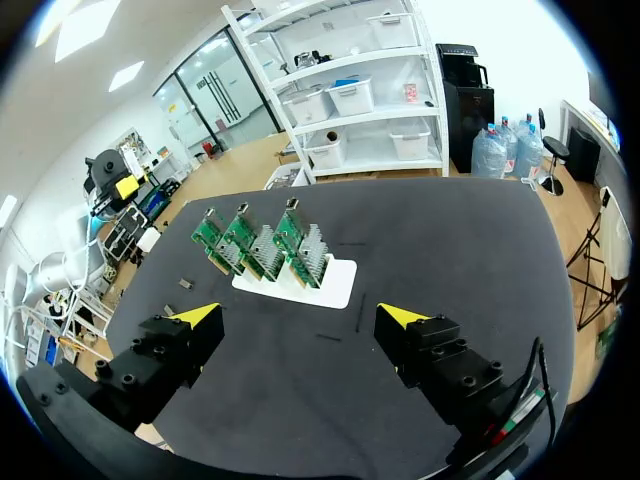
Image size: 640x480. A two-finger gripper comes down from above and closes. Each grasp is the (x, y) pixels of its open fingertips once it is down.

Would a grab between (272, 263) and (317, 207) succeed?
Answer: Yes

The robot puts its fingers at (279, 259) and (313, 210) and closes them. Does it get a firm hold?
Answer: Yes

